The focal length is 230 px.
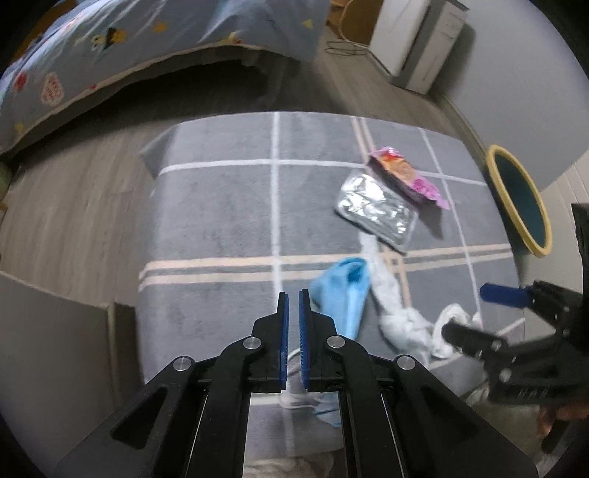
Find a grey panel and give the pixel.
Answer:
(47, 331)

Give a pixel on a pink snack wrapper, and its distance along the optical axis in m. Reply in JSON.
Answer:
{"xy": [409, 176], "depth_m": 0.246}

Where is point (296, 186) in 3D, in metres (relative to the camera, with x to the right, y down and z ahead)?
(0.001, -0.061, 0.240)

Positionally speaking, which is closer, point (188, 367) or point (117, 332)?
point (188, 367)

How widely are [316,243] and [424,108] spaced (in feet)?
3.285

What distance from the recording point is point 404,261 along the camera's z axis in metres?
0.224

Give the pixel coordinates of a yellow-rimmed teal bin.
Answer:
(519, 205)

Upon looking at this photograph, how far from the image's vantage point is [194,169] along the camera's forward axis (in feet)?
0.764

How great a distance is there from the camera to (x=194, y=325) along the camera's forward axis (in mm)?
175

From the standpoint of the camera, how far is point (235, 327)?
0.181 metres

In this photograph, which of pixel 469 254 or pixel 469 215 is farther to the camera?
pixel 469 215

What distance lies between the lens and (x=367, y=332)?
19.2 cm

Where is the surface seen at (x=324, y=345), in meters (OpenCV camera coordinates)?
(0.011, 0.037, 0.075)

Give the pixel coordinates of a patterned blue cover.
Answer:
[147,48]

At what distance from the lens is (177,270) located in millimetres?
191

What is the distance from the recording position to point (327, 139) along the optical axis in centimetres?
27.3

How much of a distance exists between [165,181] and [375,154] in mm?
255

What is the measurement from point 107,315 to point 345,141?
48.2 cm

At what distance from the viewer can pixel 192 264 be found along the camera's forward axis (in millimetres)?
195

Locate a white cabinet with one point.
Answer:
[415, 44]

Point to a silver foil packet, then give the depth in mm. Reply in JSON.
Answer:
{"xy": [376, 213], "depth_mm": 233}

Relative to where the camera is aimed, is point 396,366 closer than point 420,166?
Yes

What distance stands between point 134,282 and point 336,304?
436mm
